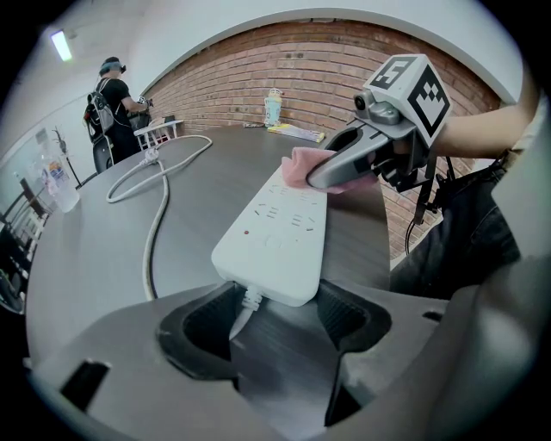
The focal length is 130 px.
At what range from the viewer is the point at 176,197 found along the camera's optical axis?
174mm

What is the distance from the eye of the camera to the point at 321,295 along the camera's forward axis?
94 mm

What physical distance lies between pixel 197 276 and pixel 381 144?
217 millimetres

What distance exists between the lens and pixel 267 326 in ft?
0.273

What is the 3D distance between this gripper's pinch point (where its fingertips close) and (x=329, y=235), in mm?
80

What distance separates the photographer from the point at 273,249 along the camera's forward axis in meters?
0.100

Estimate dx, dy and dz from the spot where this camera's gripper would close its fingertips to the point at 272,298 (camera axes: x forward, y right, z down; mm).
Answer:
(-16, -11, 10)

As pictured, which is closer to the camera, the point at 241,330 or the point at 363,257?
the point at 241,330

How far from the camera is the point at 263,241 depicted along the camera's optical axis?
10.5 cm

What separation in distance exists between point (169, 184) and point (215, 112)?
3.930 ft

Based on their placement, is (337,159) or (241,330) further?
(337,159)

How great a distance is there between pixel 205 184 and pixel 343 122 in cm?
74.4

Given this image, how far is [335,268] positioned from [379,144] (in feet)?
0.439

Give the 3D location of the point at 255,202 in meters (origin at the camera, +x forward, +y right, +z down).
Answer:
(0.137, -0.023, -0.017)

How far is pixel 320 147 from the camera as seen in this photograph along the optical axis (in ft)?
0.554

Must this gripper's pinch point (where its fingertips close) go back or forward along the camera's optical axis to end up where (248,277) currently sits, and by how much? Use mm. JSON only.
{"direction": "back", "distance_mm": 26}

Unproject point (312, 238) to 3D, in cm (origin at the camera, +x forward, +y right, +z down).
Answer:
(11.3, 3.2, 1.7)

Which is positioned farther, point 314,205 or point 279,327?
point 314,205

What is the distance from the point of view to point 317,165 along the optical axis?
0.151m

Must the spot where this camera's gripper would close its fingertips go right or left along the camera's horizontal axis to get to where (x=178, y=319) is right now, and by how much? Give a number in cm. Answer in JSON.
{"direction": "left", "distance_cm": 4.4}

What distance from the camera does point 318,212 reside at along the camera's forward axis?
0.138m

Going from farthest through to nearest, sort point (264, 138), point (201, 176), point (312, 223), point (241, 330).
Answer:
point (264, 138) > point (201, 176) > point (312, 223) > point (241, 330)

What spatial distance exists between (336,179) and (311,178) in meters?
0.031

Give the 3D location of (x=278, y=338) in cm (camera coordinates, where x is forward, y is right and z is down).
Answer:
(7.7, 0.2, 9.1)

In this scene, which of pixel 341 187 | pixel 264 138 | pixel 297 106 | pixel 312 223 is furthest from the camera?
pixel 297 106

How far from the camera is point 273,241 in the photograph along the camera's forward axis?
106 millimetres

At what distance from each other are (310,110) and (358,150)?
0.734 meters
